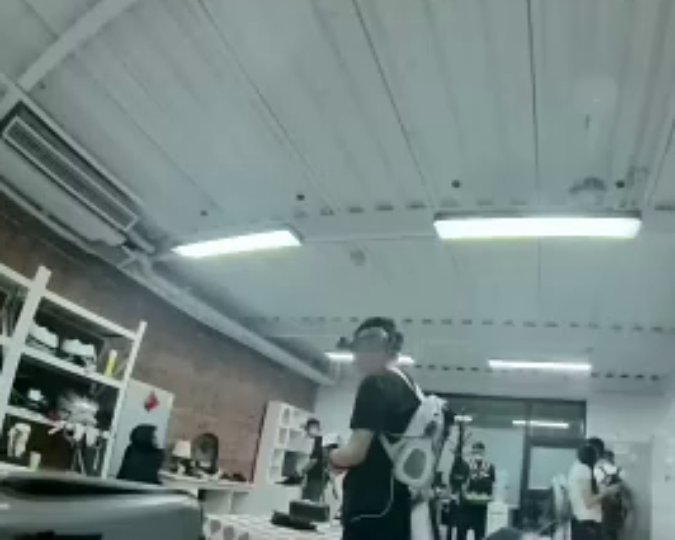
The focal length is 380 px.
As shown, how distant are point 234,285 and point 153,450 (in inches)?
84.22

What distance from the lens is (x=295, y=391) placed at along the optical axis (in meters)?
5.94

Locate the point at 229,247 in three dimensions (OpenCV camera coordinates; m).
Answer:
(-0.807, -0.179, 3.096)

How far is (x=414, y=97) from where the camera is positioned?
2.03 metres

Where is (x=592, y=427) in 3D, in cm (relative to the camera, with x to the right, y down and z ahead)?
(347.3, 216.0, 417.9)

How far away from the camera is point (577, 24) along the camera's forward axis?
135.2cm

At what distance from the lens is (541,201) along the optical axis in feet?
7.49

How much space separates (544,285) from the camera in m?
3.06

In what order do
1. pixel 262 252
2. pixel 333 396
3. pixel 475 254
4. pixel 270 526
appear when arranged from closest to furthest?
pixel 270 526 < pixel 475 254 < pixel 262 252 < pixel 333 396

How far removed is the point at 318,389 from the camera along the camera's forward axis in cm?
613.6

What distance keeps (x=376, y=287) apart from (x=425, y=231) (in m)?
1.38

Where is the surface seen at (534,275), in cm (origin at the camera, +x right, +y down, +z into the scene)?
(163.3, -1.1, 297.6)

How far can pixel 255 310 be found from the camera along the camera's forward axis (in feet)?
17.35

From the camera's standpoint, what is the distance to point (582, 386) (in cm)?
450.0

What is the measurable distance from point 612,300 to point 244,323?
4.71 m

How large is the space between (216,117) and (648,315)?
13.009ft

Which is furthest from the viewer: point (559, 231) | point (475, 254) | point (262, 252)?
point (262, 252)

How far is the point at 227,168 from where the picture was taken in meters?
2.99

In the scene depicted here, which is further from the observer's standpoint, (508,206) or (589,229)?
(508,206)

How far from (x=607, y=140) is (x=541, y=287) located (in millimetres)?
1692

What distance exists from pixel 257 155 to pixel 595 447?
3.37 metres

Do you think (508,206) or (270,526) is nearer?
(270,526)
